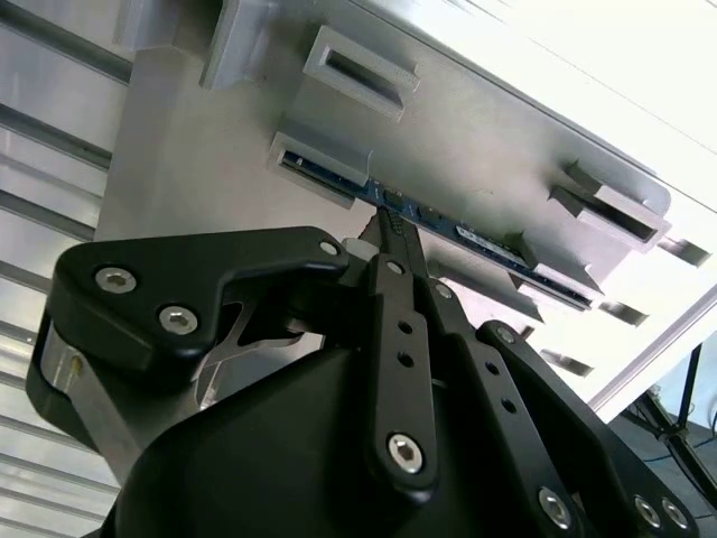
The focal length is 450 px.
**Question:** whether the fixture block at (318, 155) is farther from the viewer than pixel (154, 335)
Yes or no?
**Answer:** Yes

